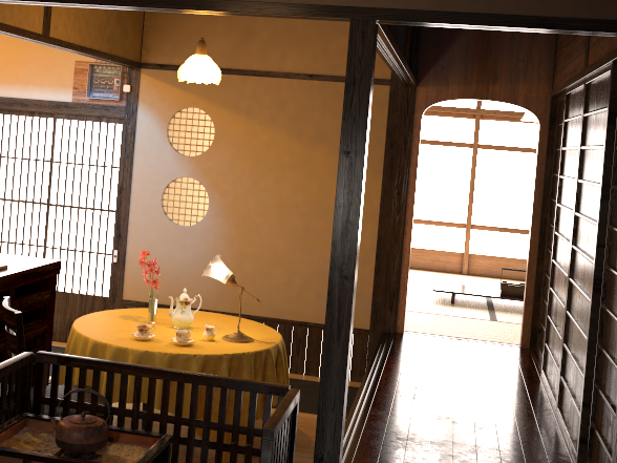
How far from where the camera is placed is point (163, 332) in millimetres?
5742

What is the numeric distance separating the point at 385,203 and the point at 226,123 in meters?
1.49

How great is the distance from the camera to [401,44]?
559 centimetres

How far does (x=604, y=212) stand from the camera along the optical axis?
182 inches

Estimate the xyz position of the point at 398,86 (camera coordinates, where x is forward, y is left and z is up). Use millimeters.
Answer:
(7534, -728, 1176)

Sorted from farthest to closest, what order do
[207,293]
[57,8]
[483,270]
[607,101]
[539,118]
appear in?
[483,270] → [207,293] → [539,118] → [57,8] → [607,101]

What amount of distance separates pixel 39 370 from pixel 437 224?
8.30m

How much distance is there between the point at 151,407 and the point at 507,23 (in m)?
2.13

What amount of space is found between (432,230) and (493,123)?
2069 mm

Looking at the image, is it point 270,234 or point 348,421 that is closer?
point 348,421

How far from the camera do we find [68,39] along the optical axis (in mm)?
6361

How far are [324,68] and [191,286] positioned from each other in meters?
2.16

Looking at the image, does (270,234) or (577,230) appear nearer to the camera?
(577,230)

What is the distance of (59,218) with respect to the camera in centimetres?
999

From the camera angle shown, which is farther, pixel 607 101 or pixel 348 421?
pixel 348 421

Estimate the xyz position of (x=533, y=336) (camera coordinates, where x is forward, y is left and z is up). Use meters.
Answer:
(7.54, -1.77, -0.82)

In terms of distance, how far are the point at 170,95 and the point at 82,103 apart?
80cm

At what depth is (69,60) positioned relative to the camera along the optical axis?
7955mm

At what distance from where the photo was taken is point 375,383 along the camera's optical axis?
19.8ft

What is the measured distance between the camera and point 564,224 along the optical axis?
6.16 meters

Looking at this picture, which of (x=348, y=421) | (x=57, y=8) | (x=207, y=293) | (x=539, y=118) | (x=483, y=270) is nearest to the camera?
(x=348, y=421)

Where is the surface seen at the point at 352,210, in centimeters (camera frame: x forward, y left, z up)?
(376, -17, 9)

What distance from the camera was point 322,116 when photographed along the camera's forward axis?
7.65 metres
